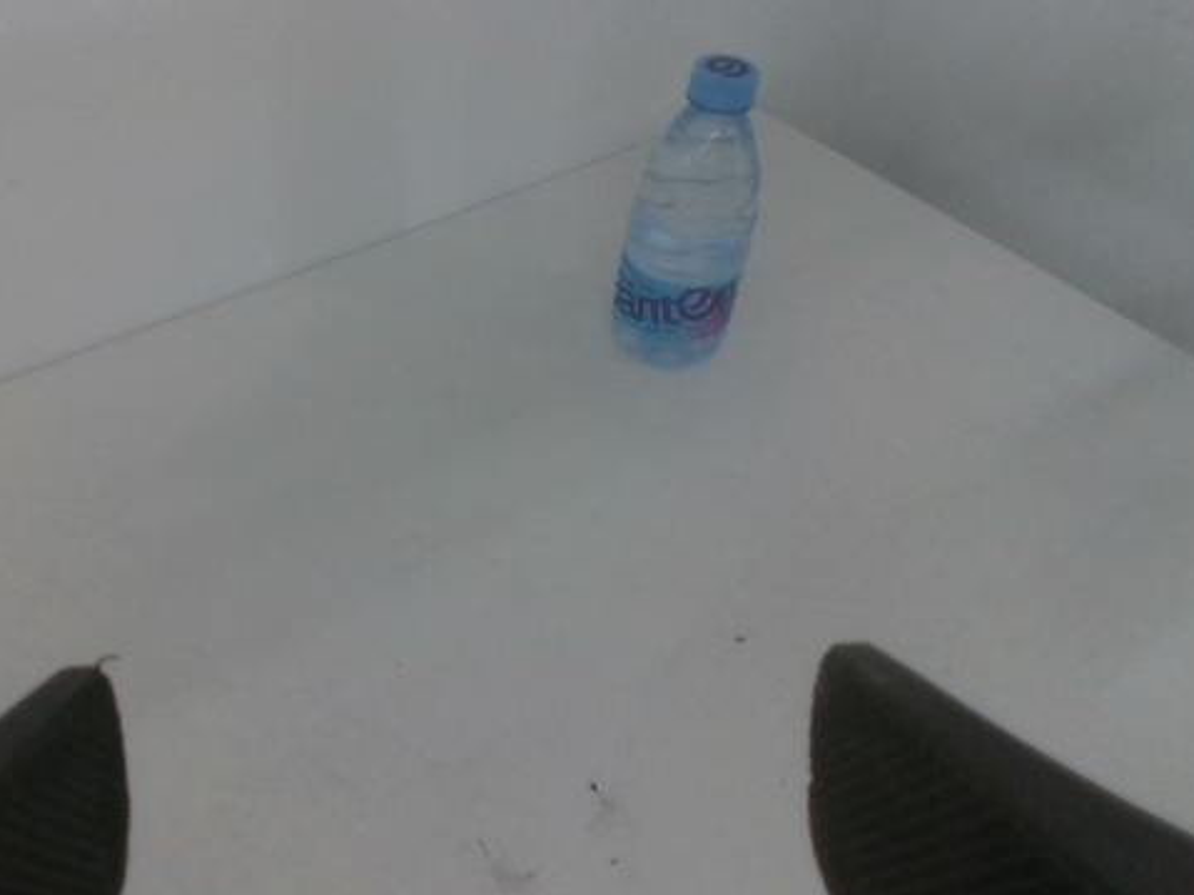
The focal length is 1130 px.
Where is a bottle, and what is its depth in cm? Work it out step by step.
Location: (686, 223)
Edge pixels: (655, 365), (732, 58)
Size in pixels = √((732 - 655)² + (365 - 58)²) = 317 px
True size ≈ 16.6 cm
Distance = focal length × true size / size in pixels = 1130 × 16.6 / 317 = 59.2 cm
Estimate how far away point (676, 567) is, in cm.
53.0
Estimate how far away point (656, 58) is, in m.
0.779
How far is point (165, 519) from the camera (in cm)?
55.3
